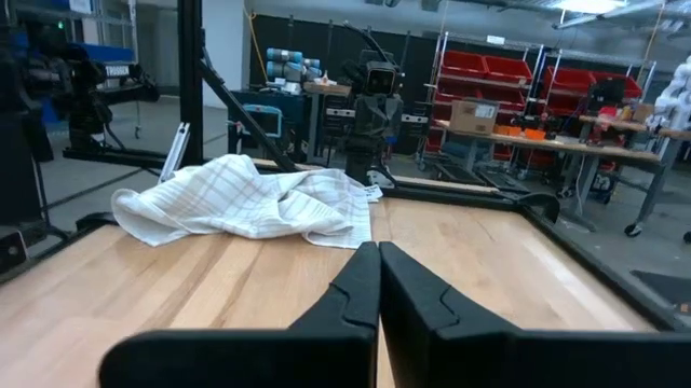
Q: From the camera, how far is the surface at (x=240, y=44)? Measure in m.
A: The surface at (x=240, y=44) sits about 4.038 m away.
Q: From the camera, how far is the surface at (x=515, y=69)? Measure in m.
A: The surface at (x=515, y=69) sits about 4.092 m away.
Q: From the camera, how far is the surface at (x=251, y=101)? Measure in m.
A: The surface at (x=251, y=101) sits about 2.587 m away.
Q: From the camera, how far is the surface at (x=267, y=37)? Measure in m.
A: The surface at (x=267, y=37) sits about 3.895 m away.
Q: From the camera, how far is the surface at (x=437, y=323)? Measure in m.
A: The surface at (x=437, y=323) sits about 0.060 m away.
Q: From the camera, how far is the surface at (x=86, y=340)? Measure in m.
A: The surface at (x=86, y=340) sits about 0.298 m away.
